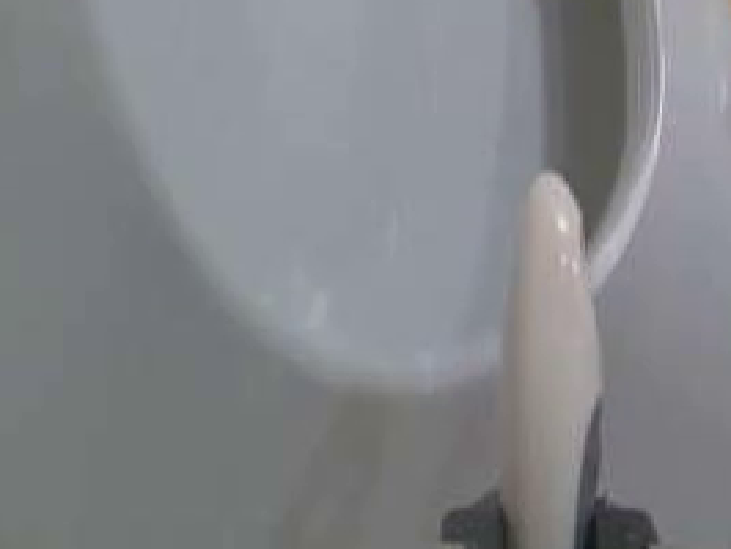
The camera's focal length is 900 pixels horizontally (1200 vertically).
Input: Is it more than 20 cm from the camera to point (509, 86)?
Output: Yes.
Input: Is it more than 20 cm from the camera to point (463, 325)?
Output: Yes.
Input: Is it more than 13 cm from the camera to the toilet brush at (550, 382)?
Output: Yes.
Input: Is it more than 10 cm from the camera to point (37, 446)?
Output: Yes.
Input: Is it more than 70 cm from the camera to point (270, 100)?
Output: No.
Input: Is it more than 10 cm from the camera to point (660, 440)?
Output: Yes.
